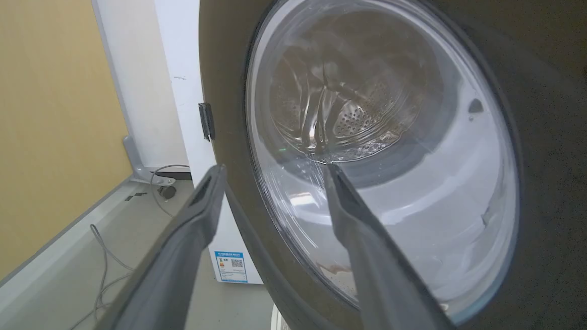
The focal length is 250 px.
Query: Note to self: check how much farther the spot at [123, 157] is from the camera than the spot at [215, 289]. No need to be exact.
Result: 32 centimetres
Query: Is the spot at [157, 92] or is the spot at [219, 256] the farther one from the camera?
Result: the spot at [157, 92]
Query: Give me the depth of the spot at [176, 143]. No need to be exact.
Result: 103 centimetres
Query: what depth is the spot at [111, 241] at
No need to be exact.
Result: 80 centimetres
